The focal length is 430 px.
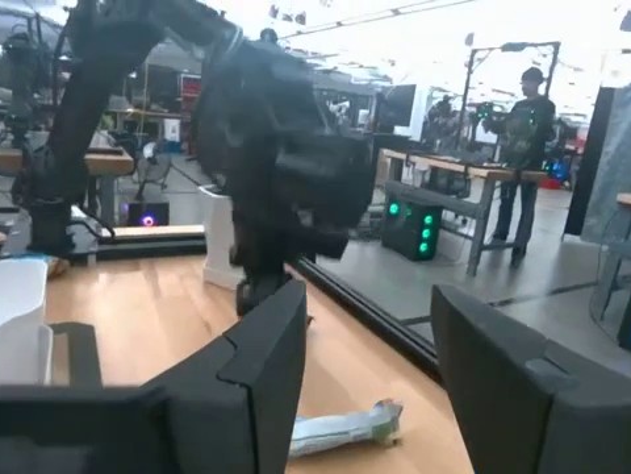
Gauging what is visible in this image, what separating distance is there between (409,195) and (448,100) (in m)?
1.314

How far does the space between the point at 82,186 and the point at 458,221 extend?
13.629 feet

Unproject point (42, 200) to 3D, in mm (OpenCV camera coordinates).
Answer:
(-413, -55, 643)

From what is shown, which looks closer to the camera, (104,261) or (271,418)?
(271,418)

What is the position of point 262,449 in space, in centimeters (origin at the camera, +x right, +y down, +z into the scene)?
(-0.9, 3.6, 7.1)

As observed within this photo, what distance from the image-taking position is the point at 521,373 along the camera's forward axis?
6.4cm

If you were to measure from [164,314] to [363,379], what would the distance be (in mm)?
270

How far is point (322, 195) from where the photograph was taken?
33.3 centimetres

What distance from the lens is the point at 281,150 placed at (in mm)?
351

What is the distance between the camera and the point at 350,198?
0.335 metres

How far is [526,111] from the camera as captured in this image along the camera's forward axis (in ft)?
12.201

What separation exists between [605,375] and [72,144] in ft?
2.220

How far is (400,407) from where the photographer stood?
1.184 feet

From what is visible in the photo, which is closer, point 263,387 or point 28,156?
point 263,387

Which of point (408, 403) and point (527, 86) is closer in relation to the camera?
point (408, 403)

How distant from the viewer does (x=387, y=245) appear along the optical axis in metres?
4.329

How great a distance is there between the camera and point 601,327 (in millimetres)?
2933

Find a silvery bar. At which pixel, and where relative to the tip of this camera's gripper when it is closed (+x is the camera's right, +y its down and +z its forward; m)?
[347,428], offset (0.013, 0.136, 0.229)
